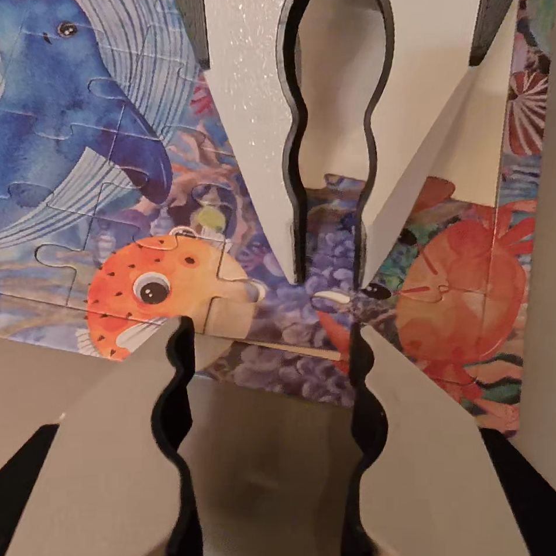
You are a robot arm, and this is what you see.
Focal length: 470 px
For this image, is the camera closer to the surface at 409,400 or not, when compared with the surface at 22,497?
no
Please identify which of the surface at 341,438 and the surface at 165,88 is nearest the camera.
the surface at 341,438
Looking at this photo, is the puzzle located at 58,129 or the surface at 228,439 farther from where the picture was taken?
the puzzle located at 58,129
